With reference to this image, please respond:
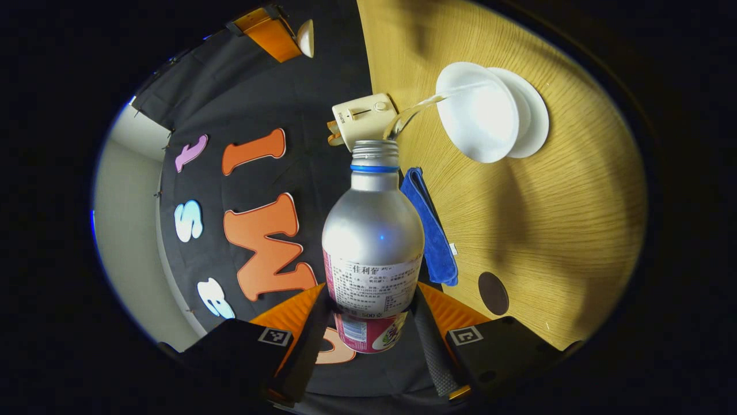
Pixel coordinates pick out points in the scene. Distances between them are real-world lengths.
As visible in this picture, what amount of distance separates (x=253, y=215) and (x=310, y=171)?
0.273 m

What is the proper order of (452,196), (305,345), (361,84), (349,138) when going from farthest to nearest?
(361,84)
(349,138)
(452,196)
(305,345)

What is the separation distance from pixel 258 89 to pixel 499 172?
790mm

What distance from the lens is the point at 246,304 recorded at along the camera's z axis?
19.47 inches

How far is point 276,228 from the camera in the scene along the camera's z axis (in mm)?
554

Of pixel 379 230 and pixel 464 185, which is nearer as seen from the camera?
pixel 379 230

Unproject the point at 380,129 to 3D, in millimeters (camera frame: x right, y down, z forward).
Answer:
(33, -239, 432)

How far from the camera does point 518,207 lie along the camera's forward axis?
0.147m

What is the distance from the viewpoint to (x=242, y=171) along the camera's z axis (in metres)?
0.555

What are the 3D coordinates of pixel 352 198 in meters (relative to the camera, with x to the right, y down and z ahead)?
(-0.008, -0.007, 0.093)

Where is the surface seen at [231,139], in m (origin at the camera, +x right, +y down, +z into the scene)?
(-0.531, -0.316, 0.514)

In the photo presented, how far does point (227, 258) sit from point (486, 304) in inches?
31.77

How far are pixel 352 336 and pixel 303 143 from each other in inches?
24.09

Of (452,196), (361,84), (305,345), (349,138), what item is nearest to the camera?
(305,345)

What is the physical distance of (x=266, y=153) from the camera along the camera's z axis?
548 mm

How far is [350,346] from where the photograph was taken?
0.112 meters

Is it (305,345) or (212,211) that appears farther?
(212,211)

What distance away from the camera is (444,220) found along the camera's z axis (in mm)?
373

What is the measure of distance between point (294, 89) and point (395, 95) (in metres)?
0.385

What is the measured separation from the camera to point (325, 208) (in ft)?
1.934

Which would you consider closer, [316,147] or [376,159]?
[376,159]

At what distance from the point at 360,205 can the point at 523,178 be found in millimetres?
163

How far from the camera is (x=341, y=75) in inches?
18.95
